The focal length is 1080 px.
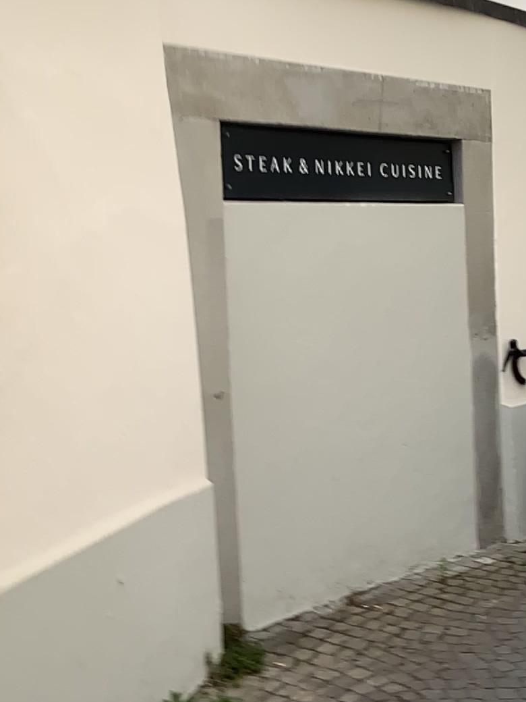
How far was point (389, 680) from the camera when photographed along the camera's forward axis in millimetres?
3538

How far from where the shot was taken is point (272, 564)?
4110 millimetres

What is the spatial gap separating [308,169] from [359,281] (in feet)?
1.64

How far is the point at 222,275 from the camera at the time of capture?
3.90 metres

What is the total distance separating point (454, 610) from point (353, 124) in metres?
1.96

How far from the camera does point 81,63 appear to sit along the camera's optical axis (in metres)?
3.15

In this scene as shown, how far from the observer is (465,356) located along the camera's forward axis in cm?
488

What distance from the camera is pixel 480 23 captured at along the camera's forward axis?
4835mm

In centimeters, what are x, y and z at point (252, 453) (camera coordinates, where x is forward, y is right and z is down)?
(401, -4, 38)

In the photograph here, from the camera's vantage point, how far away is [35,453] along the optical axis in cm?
283

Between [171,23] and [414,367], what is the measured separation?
1.85 m

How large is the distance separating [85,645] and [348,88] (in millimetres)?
2410

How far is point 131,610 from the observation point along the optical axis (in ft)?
10.5

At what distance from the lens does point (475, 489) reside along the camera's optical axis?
4.96 metres

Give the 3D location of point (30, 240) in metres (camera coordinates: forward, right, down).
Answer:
(2.83, -0.60, -0.29)

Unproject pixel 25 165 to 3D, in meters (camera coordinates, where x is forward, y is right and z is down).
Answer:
(2.83, -0.62, -0.49)
